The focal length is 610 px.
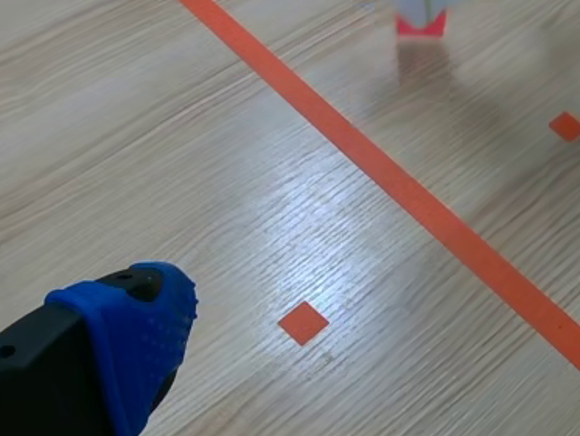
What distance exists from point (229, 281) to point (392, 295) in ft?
0.301

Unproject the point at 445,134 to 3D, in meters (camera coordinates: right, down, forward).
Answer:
(0.100, -0.053, 0.389)

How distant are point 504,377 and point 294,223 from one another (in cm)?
14.7

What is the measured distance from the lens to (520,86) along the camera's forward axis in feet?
1.332

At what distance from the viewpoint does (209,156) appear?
1.304ft

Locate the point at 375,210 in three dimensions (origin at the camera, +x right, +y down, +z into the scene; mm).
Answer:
(51, -4, 363)

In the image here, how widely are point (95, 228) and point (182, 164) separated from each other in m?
0.065

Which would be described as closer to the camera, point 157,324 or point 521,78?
point 157,324

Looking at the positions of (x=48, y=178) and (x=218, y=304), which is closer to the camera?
(x=218, y=304)

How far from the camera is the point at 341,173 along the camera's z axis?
1.248 ft

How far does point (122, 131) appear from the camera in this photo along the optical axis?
0.416 metres

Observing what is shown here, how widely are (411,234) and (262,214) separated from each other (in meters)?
0.089

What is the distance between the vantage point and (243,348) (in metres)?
0.324

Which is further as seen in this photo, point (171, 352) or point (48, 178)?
point (48, 178)

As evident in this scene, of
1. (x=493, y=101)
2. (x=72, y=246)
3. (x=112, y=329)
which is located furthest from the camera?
(x=493, y=101)

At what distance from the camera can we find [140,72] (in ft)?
1.458

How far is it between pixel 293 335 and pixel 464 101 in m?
0.196

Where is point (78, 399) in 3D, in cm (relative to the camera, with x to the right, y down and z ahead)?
(-3.1, 2.6, 9.0)

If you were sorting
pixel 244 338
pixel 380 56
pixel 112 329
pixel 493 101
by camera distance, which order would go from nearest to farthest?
pixel 112 329 < pixel 244 338 < pixel 493 101 < pixel 380 56

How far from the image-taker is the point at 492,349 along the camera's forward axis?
0.309 metres

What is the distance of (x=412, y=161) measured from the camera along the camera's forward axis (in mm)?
381

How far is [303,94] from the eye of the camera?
0.420 m

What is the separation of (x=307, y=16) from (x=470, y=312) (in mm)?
257
